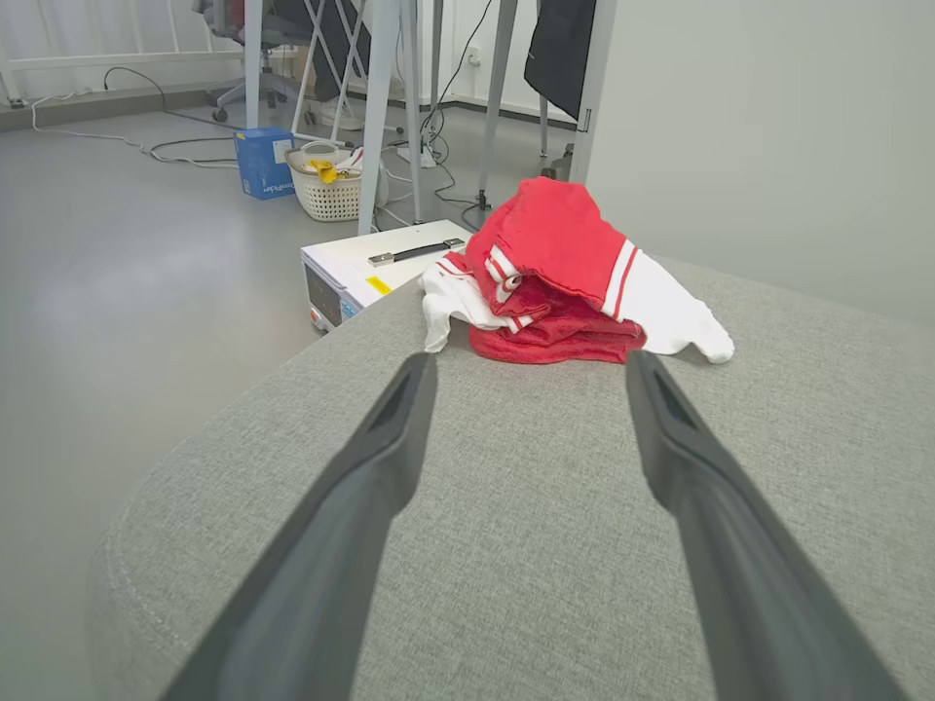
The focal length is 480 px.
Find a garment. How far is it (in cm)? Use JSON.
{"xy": [572, 295], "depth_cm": 30.8}
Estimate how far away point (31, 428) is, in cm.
72.0
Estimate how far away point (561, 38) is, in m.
1.61
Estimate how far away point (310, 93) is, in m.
2.07
